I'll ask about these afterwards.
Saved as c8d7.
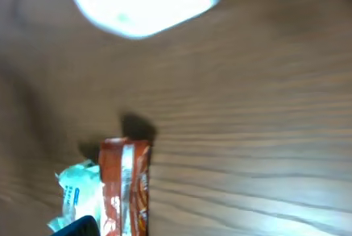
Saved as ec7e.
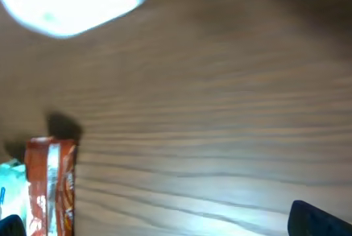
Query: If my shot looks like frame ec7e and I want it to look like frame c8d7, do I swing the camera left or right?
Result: left
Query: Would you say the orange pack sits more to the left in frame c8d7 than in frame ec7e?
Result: no
